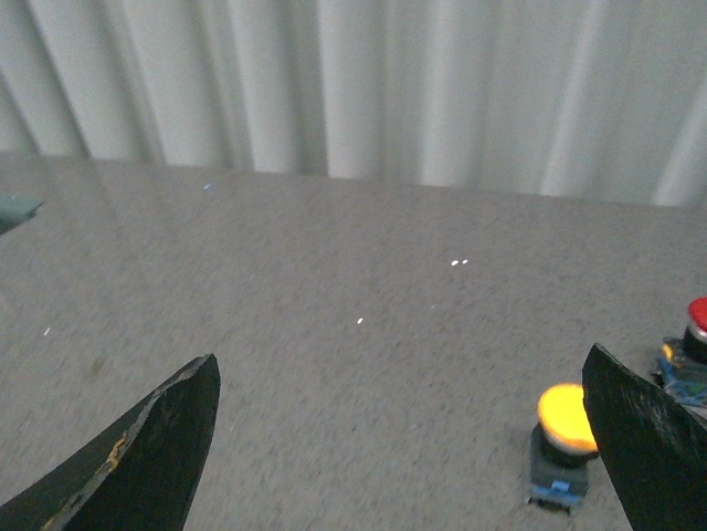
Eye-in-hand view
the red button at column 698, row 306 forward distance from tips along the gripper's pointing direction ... 15.8 centimetres
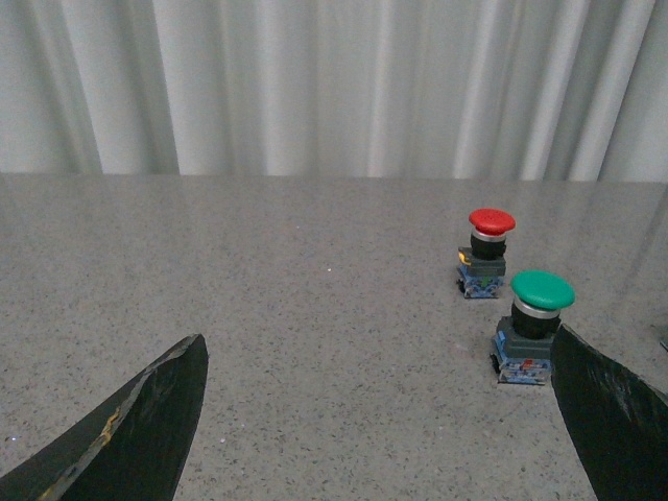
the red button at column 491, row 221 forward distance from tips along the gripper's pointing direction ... 24.0 centimetres
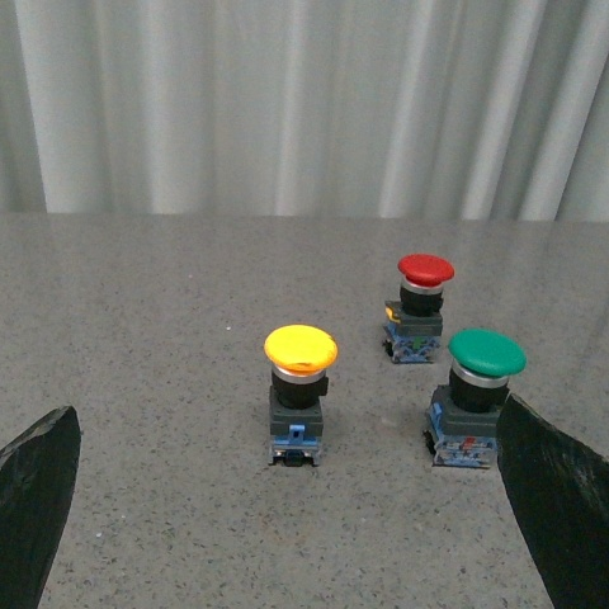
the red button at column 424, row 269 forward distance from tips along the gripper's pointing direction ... 24.2 centimetres
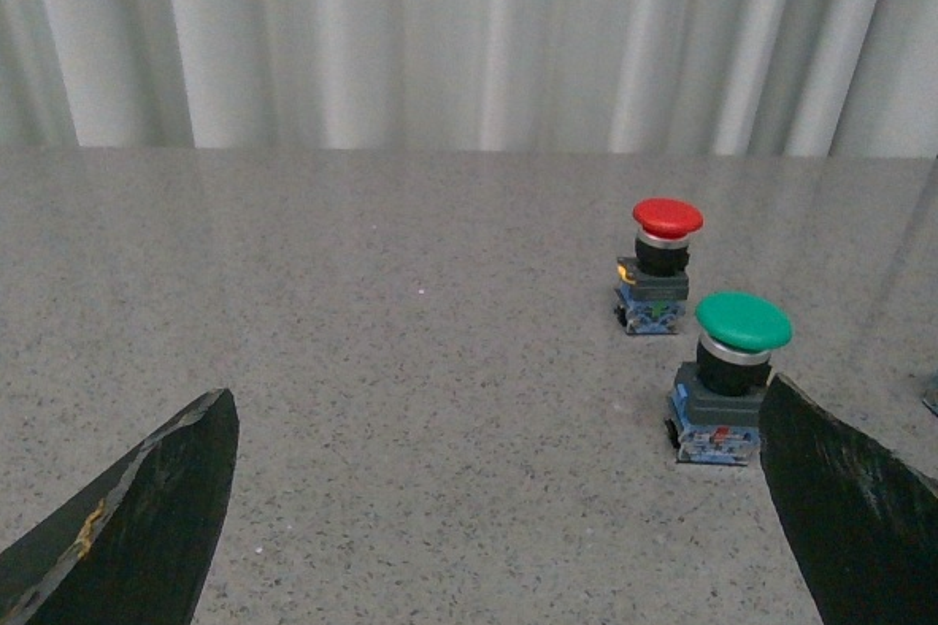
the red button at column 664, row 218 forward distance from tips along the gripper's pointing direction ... 24.2 centimetres
